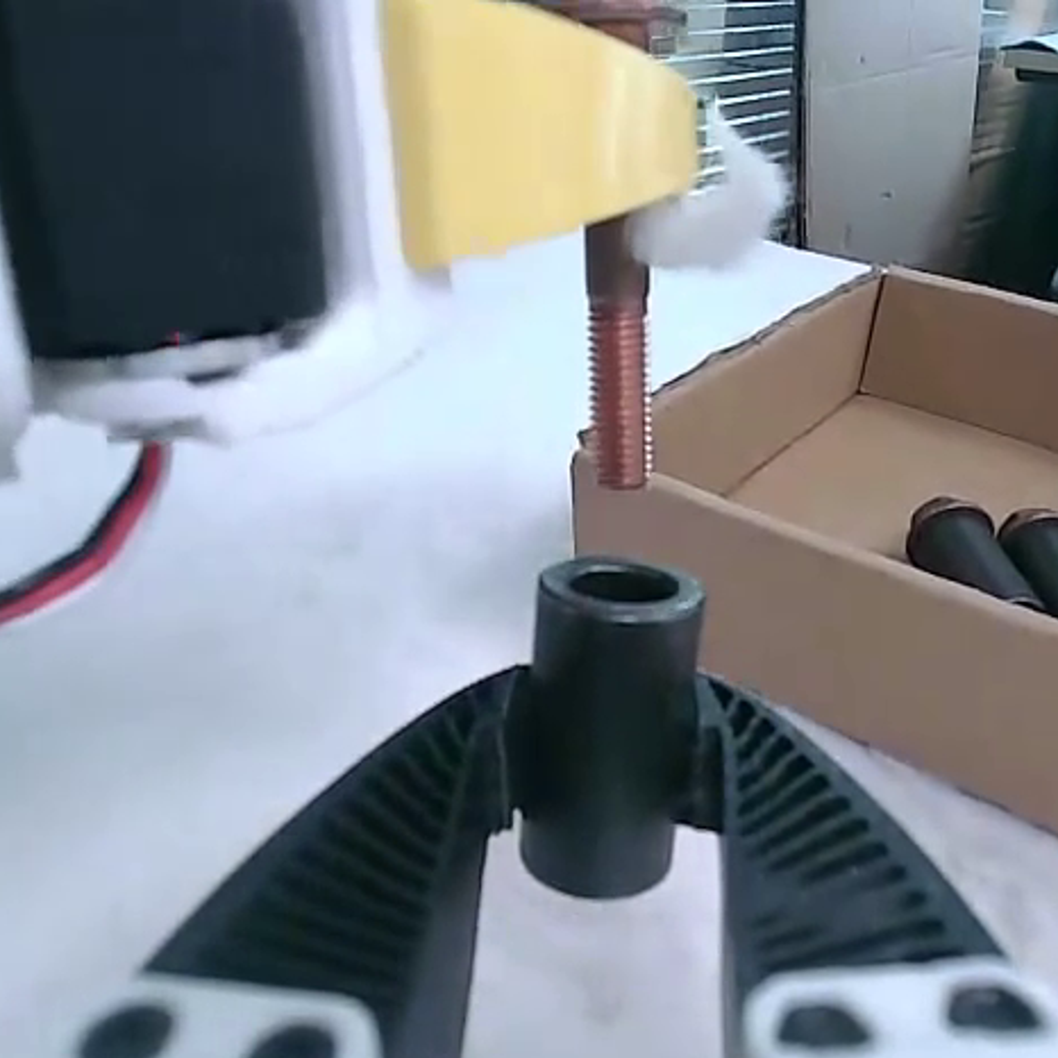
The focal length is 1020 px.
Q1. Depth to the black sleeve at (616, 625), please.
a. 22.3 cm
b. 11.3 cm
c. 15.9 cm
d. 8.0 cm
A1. b

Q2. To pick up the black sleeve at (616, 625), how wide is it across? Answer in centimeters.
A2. 2.1 cm

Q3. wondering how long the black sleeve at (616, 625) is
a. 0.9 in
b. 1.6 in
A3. b

